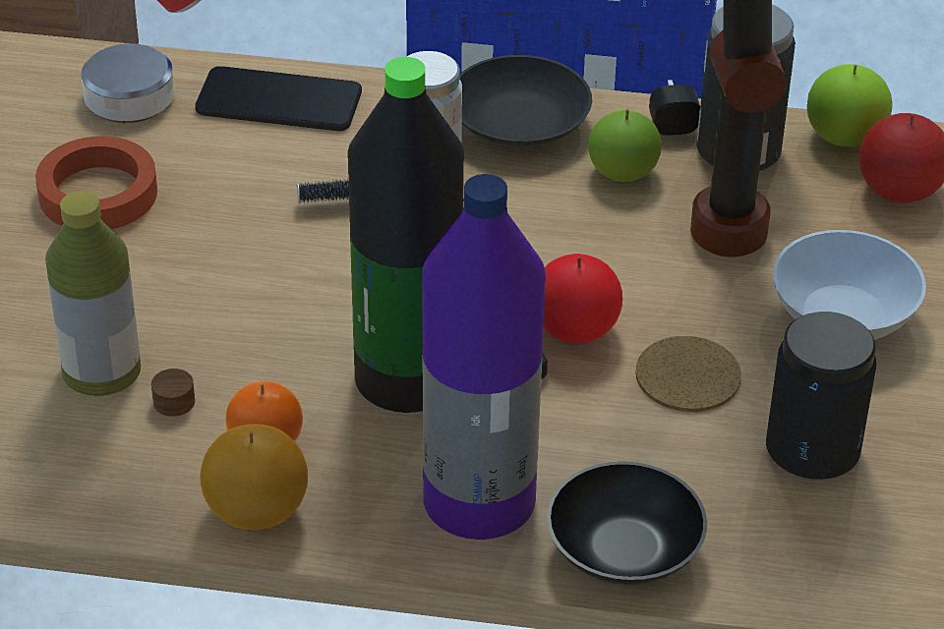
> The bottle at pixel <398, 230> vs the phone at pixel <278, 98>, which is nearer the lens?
bottle
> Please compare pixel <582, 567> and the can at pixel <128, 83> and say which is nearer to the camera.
pixel <582, 567>
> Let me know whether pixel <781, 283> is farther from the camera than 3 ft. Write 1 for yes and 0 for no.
1
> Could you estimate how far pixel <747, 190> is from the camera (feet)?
6.5
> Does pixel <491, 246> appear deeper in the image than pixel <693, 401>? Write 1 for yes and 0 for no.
0
